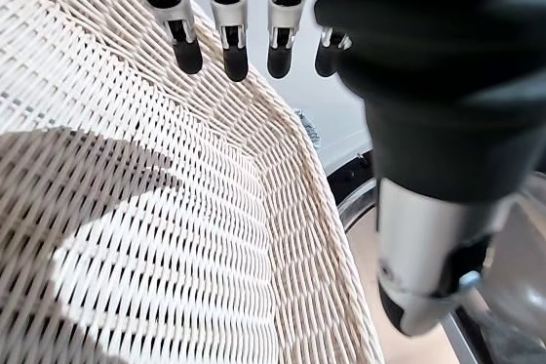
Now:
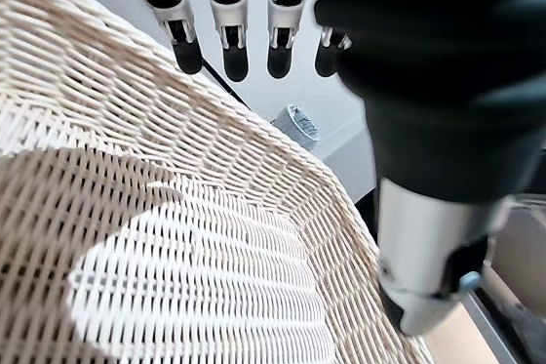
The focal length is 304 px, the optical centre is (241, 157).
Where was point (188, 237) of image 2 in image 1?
[134, 125]
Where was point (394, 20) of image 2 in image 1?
on the gripper
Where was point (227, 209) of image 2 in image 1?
[185, 124]
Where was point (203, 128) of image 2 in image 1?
hidden
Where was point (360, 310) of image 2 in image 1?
[301, 244]
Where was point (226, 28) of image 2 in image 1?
on the gripper
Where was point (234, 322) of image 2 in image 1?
[162, 205]
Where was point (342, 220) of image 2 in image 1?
[303, 167]
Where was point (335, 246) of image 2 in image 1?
[292, 190]
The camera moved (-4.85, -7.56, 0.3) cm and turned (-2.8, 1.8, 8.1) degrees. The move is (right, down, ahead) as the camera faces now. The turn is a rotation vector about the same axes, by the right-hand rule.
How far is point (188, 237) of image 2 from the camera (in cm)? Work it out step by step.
Match in image 1: (134, 125)
Lens distortion: small
Without the rotation = (134, 125) rotated by (2.8, -1.8, -8.1) degrees = (118, 126)
Shift in y = 126 - 237 = -111 px
Pixels from centre = 126 - 157 = -31 px
Depth = (focal length * move down - pixels from centre * move ahead) / shift = (304 * (-7.56) - (-31) * 0.3) / (-111) = (-2298.24 - (-9.3)) / (-111) = -2288.94 / (-111) = 20.6 cm
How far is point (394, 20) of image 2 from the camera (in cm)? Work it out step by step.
Match in image 1: it moves with the camera, so can't triangulate
Estimated depth ~ 4.8 cm
